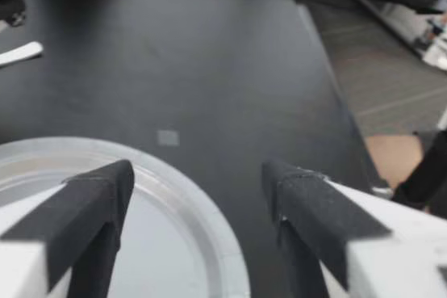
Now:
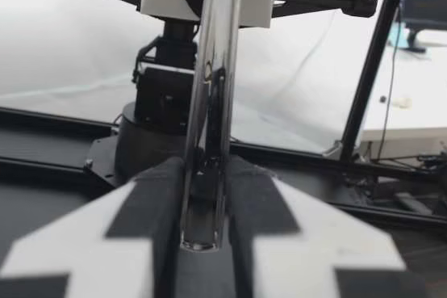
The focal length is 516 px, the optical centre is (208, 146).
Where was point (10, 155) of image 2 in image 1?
out of view
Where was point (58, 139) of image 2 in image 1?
out of view
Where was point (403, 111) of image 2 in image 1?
out of view
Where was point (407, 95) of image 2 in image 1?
out of view
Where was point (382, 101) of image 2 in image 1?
out of view
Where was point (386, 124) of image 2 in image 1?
out of view
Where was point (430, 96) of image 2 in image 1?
out of view
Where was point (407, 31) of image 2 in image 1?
out of view
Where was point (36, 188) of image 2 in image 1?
out of view
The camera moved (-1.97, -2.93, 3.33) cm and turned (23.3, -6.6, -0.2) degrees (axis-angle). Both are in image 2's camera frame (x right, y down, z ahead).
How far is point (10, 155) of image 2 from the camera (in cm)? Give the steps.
Match in image 1: out of view, so can't triangulate
Depth ≈ 72.5 cm
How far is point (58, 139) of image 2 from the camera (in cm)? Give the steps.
Match in image 1: out of view, so can't triangulate
Depth ≈ 80.1 cm
